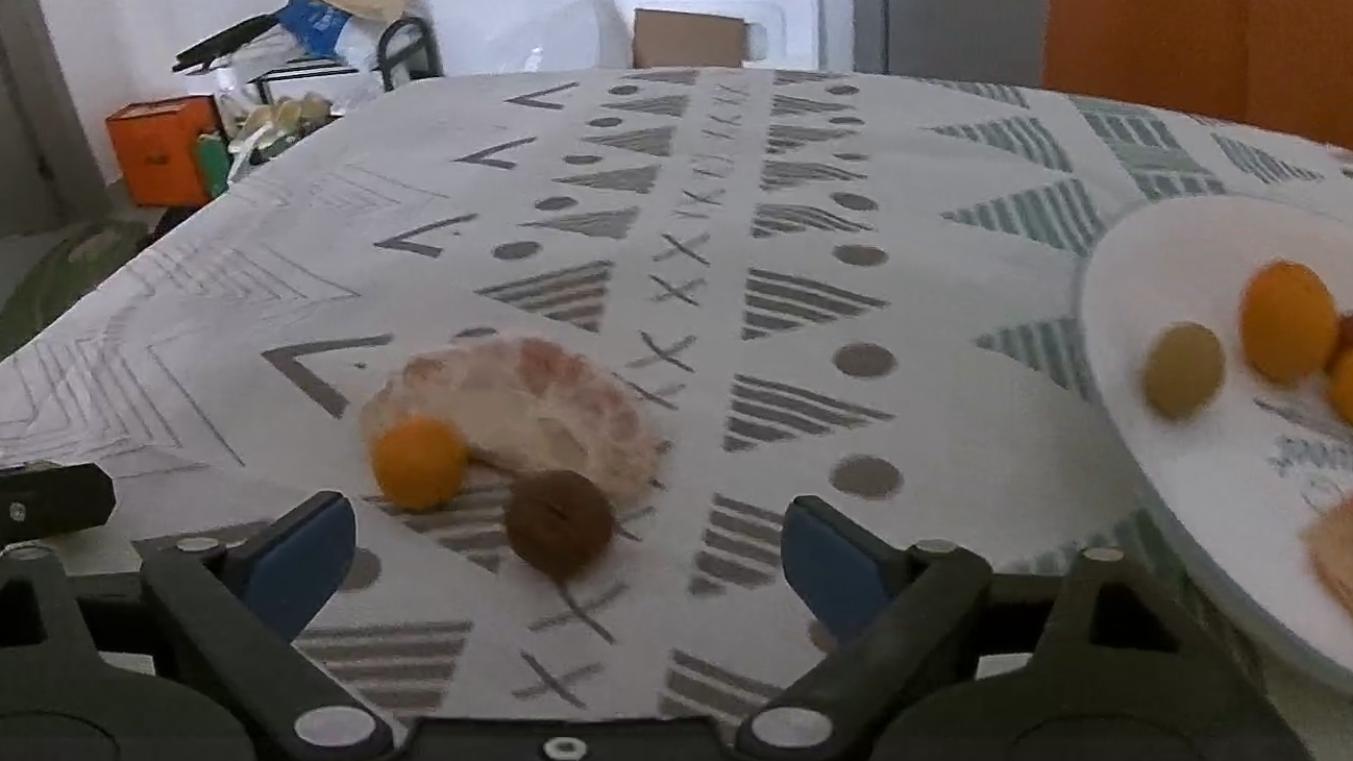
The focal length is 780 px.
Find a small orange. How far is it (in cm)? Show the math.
Pixel: (418, 463)
Edge pixels: (379, 487), (462, 437)
Size in pixels = √((462 - 379)² + (487 - 437)²) = 97 px
Physical size ≈ 2.6 cm
Distance = focal length × physical size / size in pixels = 780 × 2.6 / 97 = 20.9 cm
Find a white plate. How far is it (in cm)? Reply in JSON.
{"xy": [1206, 467], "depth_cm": 15.8}
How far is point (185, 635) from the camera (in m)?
0.067
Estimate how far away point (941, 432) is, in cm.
19.6
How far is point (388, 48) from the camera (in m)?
1.695
